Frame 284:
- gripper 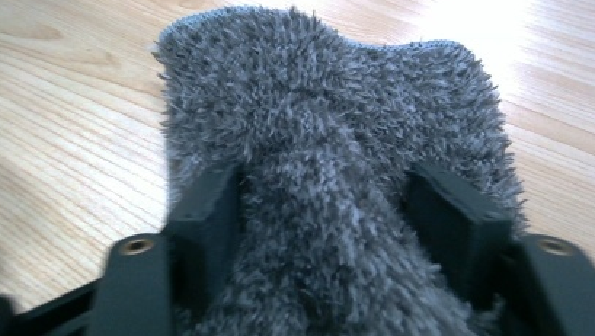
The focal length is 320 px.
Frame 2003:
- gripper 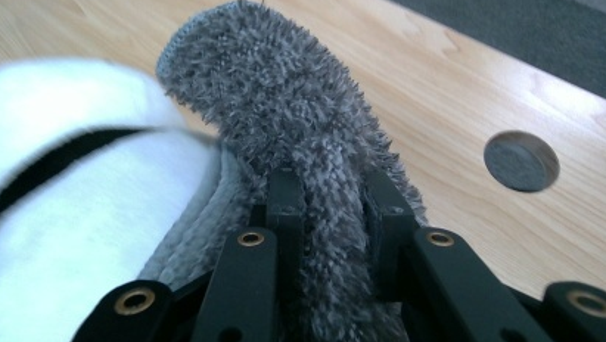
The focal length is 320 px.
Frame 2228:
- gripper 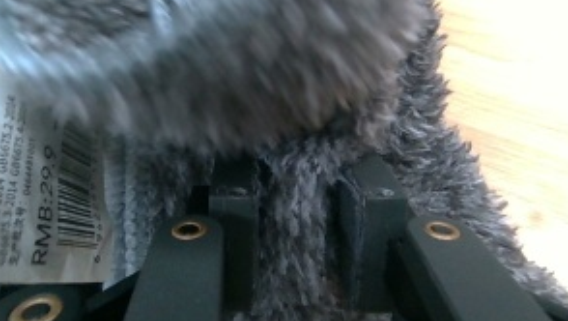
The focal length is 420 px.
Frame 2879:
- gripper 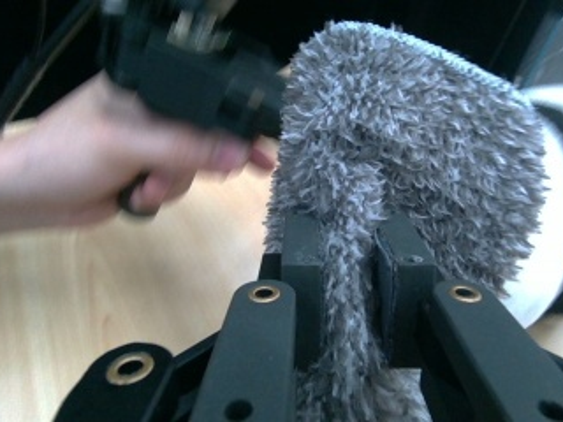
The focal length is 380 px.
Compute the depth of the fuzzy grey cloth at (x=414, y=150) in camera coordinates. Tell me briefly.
Depth: 9.7 centimetres.
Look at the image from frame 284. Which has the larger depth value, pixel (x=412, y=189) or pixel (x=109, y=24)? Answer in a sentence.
I'd go with pixel (x=109, y=24).
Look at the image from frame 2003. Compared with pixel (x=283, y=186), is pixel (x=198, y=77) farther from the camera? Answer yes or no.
Yes.
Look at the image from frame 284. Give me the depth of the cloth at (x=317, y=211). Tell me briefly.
Depth: 8.1 centimetres.
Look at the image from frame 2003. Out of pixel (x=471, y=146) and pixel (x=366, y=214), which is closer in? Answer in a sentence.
Pixel (x=366, y=214) is the nearer one.
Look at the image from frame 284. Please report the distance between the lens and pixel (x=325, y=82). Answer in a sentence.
It's 10.5 centimetres away.
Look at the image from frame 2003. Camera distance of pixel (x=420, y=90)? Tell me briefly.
26.3 centimetres or so.
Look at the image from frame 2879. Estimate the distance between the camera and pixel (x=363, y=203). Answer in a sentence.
Its depth is about 9.0 centimetres.
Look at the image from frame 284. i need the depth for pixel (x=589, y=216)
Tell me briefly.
Depth: 11.7 centimetres.
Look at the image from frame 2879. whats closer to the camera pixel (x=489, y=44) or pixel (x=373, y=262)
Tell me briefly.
Pixel (x=373, y=262), it seems.
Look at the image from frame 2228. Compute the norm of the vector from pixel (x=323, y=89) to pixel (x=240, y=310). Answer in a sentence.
That's roughly 4.3 centimetres.
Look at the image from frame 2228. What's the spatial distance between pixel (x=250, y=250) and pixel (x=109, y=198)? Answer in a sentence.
It comes to 3.9 centimetres.
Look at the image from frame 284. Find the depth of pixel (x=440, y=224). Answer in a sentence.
It's about 7.6 centimetres away.
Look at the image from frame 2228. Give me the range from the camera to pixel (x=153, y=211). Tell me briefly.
9.3 centimetres or so.
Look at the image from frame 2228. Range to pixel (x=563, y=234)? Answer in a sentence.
I'd say 13.2 centimetres.
